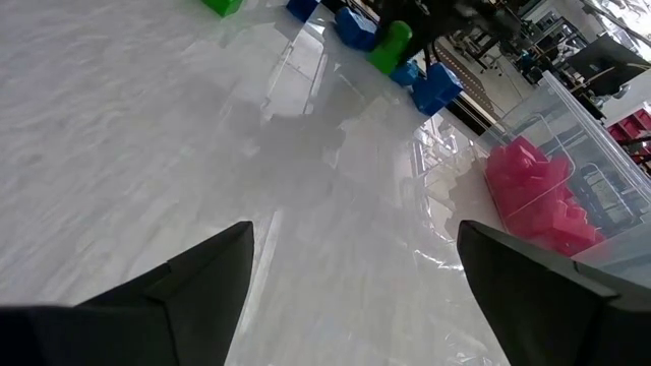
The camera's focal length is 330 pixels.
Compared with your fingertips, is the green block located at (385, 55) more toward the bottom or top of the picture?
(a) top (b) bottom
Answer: a
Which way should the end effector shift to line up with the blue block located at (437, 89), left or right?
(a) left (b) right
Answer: b
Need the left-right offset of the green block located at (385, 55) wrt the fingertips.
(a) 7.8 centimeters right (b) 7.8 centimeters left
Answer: a
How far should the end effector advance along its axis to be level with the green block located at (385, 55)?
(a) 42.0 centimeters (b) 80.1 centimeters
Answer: a
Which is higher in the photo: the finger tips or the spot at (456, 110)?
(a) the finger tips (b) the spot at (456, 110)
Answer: b
